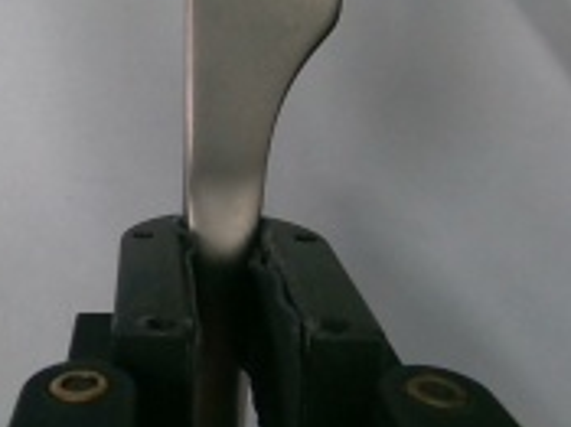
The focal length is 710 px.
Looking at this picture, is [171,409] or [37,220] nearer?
[171,409]

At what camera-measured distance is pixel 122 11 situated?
13.9 cm

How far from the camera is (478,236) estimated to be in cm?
14.8

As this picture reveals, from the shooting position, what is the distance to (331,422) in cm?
7.5

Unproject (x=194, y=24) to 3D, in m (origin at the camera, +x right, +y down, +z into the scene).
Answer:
(-0.011, -0.023, 0.084)

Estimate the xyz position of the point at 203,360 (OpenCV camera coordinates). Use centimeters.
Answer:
(-1.1, 1.9, 9.3)

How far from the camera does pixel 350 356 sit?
74 millimetres

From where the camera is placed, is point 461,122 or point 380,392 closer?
point 380,392

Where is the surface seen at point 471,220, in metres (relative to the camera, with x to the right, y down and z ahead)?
(0.035, 0.001, 0.147)

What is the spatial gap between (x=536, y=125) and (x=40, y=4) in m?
0.101

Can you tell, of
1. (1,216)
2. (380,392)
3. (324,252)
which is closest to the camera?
(380,392)

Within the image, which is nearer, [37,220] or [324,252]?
[324,252]

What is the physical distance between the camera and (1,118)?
5.32 inches

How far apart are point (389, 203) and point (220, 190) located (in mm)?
62

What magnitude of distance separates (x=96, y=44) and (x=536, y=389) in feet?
0.359

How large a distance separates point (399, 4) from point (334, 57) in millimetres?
16

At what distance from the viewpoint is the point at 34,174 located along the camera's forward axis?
0.445 ft

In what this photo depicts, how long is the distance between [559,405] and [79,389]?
10.9 centimetres

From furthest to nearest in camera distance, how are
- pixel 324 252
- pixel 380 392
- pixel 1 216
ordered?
pixel 1 216
pixel 324 252
pixel 380 392

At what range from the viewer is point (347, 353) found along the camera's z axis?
7.4 cm

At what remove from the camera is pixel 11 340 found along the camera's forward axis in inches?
5.26

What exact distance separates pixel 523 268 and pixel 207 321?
78mm

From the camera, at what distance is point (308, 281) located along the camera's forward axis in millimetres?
86
